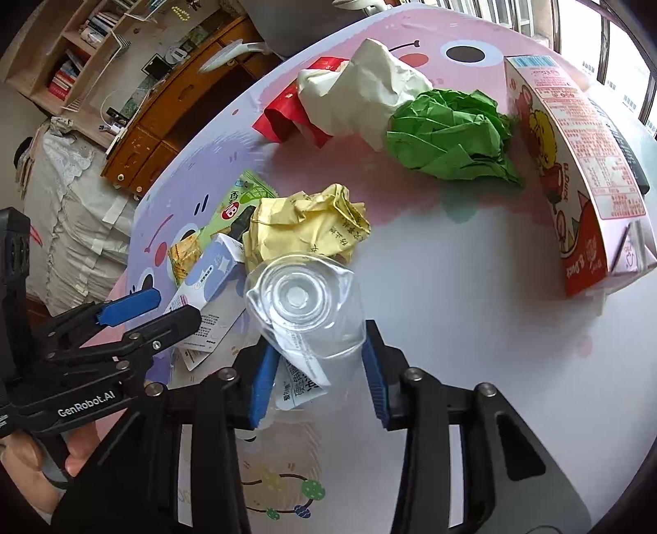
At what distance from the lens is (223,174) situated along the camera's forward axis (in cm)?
23.5

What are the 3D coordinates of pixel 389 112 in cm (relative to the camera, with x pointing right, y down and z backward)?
(3.5, -7.4, -11.0)

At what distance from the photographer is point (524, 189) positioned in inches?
3.90

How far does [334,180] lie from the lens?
161mm

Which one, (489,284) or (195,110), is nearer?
(489,284)

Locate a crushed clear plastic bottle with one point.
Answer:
[306, 304]

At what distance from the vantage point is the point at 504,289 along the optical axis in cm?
9.3

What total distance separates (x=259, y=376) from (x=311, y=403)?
0.183 ft

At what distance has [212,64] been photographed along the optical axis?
601 mm

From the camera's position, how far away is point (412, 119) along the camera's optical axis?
10.4 centimetres

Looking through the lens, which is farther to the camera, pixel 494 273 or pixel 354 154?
pixel 354 154

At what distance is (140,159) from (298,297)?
1272mm

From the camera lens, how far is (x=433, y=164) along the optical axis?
0.11m

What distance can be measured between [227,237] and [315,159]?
0.09 m

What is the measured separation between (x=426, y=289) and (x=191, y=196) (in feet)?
0.85

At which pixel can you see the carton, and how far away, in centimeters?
(209, 275), 14.3 centimeters

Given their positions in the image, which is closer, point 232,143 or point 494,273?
point 494,273

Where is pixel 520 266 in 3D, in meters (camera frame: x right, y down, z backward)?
(0.094, 0.004, -0.092)

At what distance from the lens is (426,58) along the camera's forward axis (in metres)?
0.16
